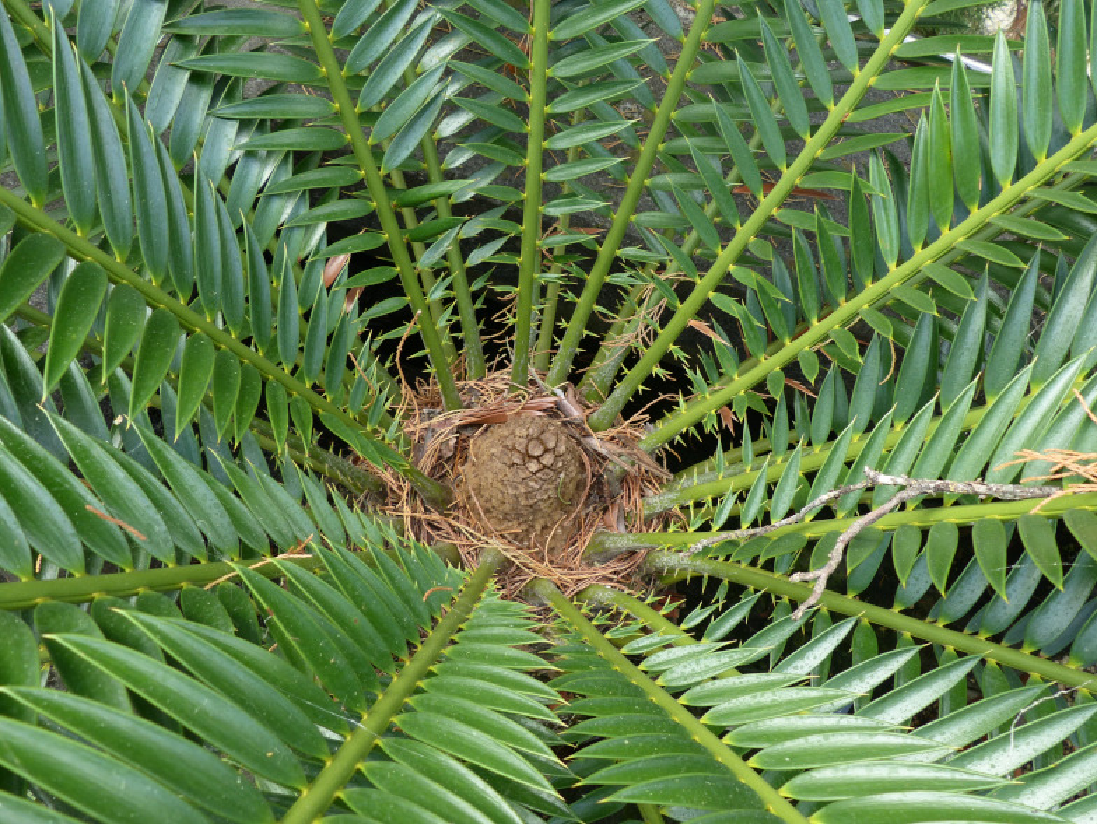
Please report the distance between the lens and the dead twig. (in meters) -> ~1.36 m.
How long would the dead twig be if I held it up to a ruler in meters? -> ~0.45 m.
